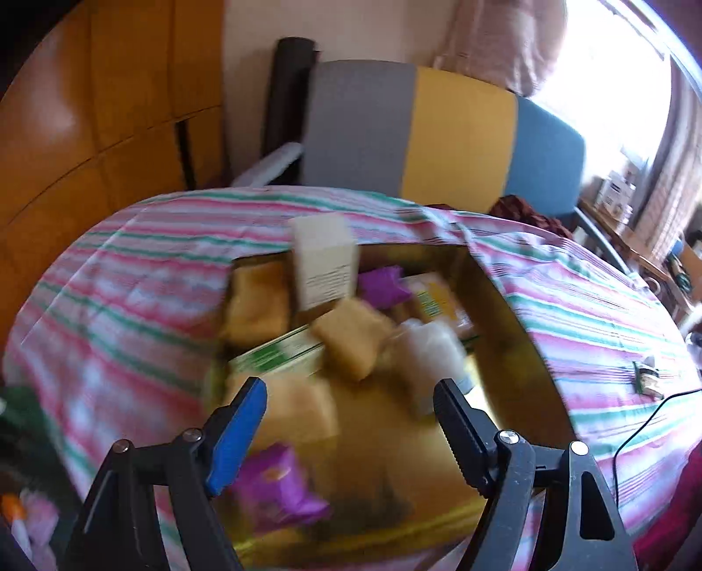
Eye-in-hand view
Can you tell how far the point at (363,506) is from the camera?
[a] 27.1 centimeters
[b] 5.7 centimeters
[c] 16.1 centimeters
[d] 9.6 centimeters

[c]

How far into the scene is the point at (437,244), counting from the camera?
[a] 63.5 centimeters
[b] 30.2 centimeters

[b]

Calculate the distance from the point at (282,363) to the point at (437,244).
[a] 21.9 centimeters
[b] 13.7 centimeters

[a]

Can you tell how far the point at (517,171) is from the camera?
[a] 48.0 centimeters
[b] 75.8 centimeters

[b]

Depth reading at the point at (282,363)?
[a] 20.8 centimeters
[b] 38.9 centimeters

[a]

